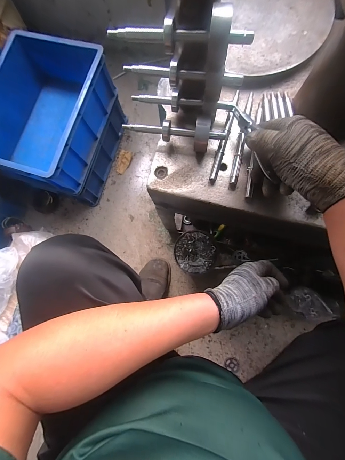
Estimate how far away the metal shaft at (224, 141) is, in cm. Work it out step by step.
Opposite edges: (238, 90), (211, 184)
Physical span: about 16.1 cm
Span in the image = sqrt((238 - 211)^2 + (184 - 90)^2) = 98 px
Focal length: about 220 px
Distance from the camera = focal length * physical span / span in the image = 220 * 16.1 / 98 = 36.1 cm
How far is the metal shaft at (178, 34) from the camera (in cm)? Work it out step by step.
Opposite edges: (107, 33), (253, 37)
Physical span: about 16.7 cm
Span in the image = sqrt((253 - 107)^2 + (37 - 33)^2) = 146 px
Distance from the camera = focal length * physical span / span in the image = 220 * 16.7 / 146 = 25.2 cm
